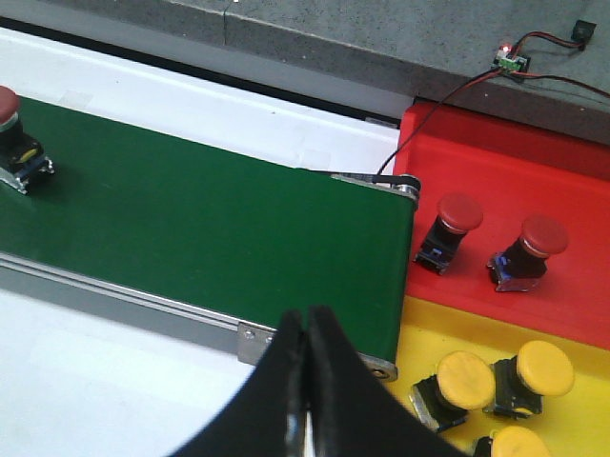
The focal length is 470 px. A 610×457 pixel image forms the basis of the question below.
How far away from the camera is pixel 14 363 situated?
0.36 meters

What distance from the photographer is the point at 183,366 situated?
368 mm

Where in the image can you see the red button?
(9, 132)

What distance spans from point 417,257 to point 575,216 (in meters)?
0.20

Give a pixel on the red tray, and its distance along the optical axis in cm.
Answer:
(497, 153), 54.3 cm

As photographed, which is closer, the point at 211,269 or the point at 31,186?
the point at 211,269

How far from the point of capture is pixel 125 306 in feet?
1.28

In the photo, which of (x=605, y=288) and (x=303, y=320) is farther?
(x=605, y=288)

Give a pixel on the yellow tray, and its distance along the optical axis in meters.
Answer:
(458, 329), 0.397 meters

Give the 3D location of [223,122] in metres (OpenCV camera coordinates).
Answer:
(-0.089, -0.108, 0.532)

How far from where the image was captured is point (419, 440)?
0.06m

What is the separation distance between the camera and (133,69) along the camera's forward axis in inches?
22.35

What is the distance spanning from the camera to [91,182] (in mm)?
376

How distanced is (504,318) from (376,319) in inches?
4.91

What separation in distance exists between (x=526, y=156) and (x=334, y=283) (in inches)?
12.70

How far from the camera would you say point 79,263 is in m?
0.33

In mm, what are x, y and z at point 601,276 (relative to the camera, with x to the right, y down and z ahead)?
(290, 57, 458)

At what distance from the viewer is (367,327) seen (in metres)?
0.33

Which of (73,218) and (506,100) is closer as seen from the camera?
(73,218)

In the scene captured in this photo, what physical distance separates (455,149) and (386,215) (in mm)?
204
